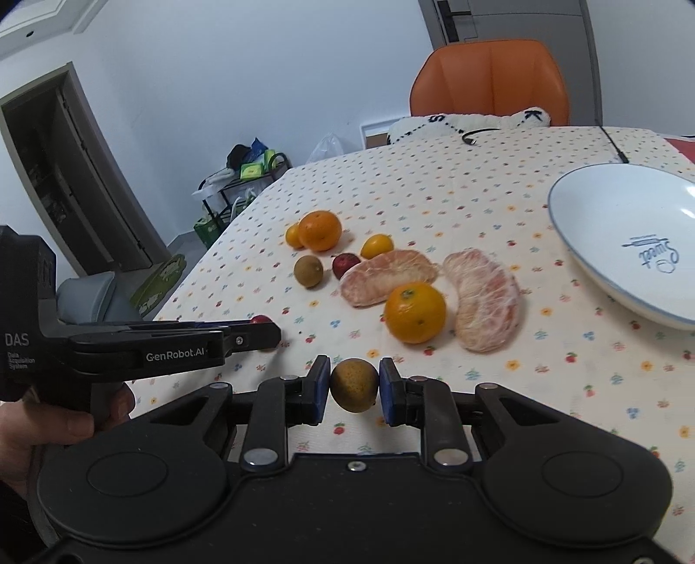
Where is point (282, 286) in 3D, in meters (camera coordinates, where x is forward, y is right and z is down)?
(0.302, -0.071, 0.001)

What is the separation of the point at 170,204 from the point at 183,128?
0.750 meters

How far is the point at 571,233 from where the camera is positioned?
20.2 centimetres

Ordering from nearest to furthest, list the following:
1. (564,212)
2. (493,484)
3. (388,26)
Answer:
1. (493,484)
2. (564,212)
3. (388,26)

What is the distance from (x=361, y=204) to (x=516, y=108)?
690 millimetres

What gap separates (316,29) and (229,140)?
3.089 ft

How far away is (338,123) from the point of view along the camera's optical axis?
5.545 ft

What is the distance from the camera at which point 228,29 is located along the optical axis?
1.345 m

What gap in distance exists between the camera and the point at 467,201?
0.319 meters

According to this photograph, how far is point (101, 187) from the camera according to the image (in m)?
2.022

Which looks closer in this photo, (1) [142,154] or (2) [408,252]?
(2) [408,252]

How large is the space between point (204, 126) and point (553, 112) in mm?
2051

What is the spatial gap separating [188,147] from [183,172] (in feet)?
0.760

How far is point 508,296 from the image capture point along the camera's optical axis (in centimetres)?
18.2

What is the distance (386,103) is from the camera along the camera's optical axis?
5.105 feet

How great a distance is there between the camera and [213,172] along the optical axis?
6.804ft

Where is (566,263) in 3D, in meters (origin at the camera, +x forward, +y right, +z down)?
(0.212, 0.161, -0.017)

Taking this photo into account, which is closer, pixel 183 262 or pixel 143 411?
pixel 143 411

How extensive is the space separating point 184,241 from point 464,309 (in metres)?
2.919

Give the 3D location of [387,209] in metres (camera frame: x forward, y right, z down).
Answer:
(0.355, 0.034, -0.086)

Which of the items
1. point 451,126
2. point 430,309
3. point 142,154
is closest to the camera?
point 430,309

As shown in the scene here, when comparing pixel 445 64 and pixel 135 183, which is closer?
pixel 445 64

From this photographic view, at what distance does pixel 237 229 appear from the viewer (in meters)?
0.450
